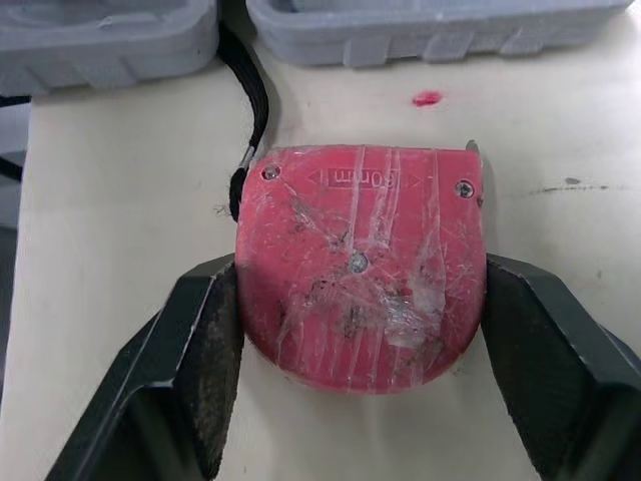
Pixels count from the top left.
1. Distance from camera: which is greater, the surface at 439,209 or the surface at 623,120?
the surface at 623,120
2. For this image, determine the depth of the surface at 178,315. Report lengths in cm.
6.7 cm
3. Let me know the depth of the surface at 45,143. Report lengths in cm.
10.5 cm
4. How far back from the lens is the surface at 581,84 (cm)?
12.0 cm
